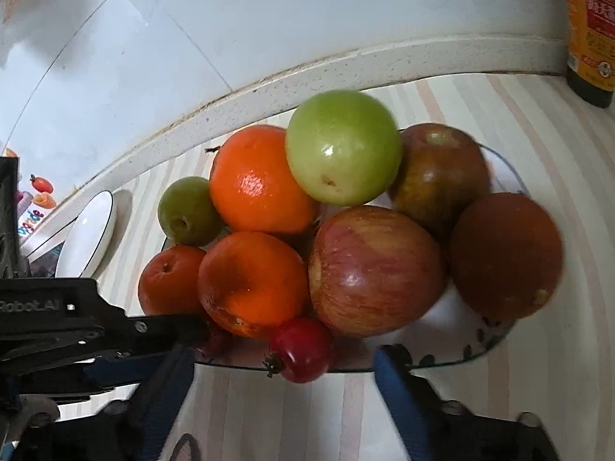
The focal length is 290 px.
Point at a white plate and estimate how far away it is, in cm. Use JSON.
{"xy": [87, 242], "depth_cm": 38.2}
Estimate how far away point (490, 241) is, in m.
0.088
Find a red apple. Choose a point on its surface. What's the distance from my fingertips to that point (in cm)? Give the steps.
Where the fingertips would meet: pixel (286, 352), depth ≈ 12.9 cm
Red apple: pixel (378, 272), depth ≈ 10.5 cm
Ahead = object depth − fingertip depth = 10.5 − 12.9 = -2.4 cm
Right of the fingertips ≈ 3.4 cm
Down from the fingertips ≈ -3.6 cm
Total distance = √(ahead² + right² + down²) = √((-2.4)² + 3.4² + (-3.6)²) = 5.5 cm
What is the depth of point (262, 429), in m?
0.166
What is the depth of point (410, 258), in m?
0.104
